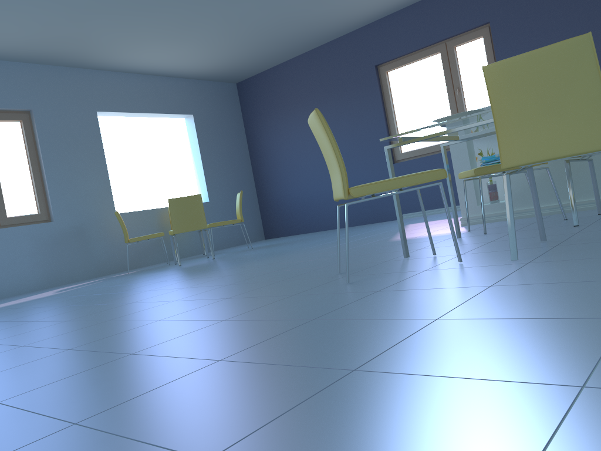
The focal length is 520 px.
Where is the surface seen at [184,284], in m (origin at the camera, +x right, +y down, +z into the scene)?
(-0.73, 0.37, 3.27)

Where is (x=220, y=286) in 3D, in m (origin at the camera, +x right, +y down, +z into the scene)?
(-0.43, 0.33, 2.80)

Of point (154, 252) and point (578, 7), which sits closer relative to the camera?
point (578, 7)

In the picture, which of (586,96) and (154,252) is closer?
(586,96)

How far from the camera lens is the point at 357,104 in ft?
22.4

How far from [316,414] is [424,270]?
4.37 ft

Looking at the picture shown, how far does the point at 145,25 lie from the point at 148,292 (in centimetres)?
337

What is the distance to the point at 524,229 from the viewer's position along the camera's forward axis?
2.85 meters

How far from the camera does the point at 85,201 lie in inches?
240

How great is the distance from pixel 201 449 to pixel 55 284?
18.4 ft

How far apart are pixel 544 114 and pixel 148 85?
20.1 ft

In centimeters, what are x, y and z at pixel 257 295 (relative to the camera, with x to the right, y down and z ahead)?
(-18, 29, 219)

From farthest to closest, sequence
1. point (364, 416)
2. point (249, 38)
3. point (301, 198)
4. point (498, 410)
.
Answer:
point (301, 198), point (249, 38), point (364, 416), point (498, 410)

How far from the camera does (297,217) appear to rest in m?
7.75

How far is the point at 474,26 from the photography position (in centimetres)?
573

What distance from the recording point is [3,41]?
5135 millimetres

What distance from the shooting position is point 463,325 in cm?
114

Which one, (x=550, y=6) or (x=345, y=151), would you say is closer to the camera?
(x=550, y=6)

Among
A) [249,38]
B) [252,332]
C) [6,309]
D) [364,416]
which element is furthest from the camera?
[249,38]

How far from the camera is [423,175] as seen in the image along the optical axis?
2.03 meters

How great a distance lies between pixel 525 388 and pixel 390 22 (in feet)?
20.6

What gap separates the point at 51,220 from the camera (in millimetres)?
5845

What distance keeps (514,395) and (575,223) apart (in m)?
2.10
